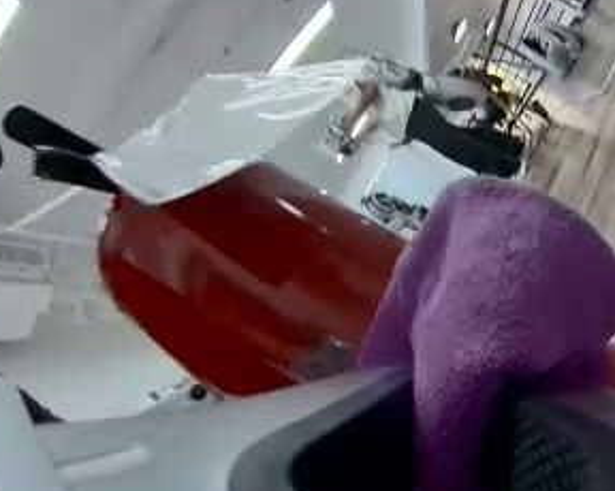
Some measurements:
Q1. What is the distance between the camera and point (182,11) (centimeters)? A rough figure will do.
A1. 290 cm

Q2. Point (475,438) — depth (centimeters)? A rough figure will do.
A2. 8 cm

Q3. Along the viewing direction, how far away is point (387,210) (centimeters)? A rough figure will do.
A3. 314 cm

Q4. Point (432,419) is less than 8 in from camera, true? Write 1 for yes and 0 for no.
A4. 1

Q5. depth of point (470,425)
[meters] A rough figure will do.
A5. 0.08 m

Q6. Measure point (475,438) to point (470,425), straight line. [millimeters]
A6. 5 mm

